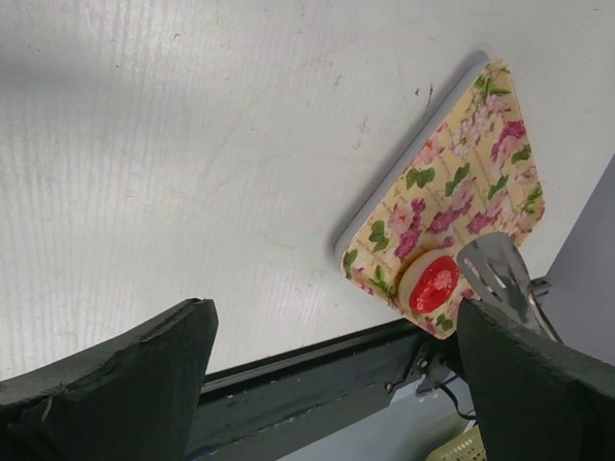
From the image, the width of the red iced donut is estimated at 2.6 inches.
